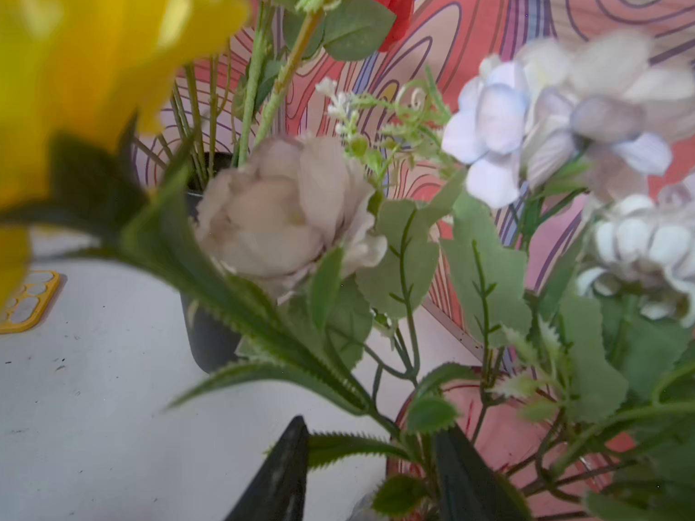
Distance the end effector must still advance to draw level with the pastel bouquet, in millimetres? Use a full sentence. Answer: The fingertips would draw level with the pastel bouquet after a forward move of 42 mm.
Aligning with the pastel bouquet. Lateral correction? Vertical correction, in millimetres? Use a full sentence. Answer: Before approaching the pastel bouquet, the arm must first move 57 mm to the right and 77 mm up.
